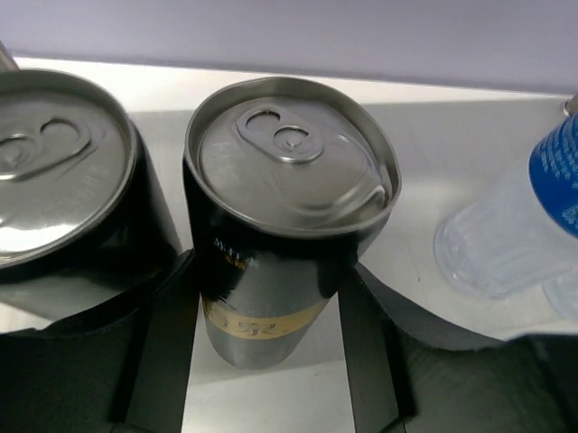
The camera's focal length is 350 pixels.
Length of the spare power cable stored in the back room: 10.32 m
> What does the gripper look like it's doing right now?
It looks like it's grasping or about to grasp a drink can from a light-coloured surface.
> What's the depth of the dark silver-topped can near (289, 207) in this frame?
about 0.080 m
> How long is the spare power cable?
10.32 m
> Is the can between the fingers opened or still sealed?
It looks sealed, with the pull tab lying flat on the lid.
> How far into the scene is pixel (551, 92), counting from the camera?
about 0.444 m
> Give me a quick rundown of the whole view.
Two dark cans with silver lids are on a light surface, one of them between two black gripper fingers and the other to the left. On the right there's clear plastic with a blue label, apparently bottles. A pale lavender-grey area runs along the top.
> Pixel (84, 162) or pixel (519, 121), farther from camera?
pixel (519, 121)
